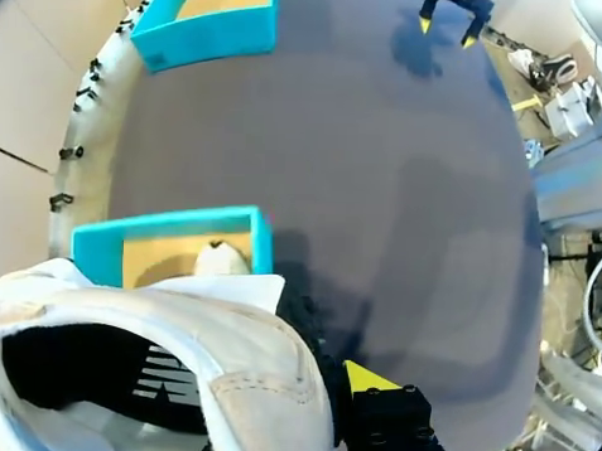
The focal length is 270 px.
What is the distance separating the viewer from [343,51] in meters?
0.521

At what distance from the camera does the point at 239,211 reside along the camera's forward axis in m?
0.304

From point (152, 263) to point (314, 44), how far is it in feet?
1.889

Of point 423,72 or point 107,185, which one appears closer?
point 107,185

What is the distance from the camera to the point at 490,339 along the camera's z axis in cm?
41.8

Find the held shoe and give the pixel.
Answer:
[237, 381]

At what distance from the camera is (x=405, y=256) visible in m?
0.442

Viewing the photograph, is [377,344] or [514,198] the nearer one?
[377,344]

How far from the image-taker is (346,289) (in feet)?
1.409

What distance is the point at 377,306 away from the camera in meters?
0.426

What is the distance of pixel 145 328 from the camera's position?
0.223ft

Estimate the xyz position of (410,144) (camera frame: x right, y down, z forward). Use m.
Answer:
(0.212, -0.167, 0.481)

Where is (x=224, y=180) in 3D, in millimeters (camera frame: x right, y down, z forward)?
(-136, -81, 456)

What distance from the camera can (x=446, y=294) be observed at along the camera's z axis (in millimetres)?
433

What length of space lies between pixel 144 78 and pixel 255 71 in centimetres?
28.7

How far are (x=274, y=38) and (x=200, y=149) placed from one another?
0.957 feet

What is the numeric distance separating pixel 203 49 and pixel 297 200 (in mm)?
412
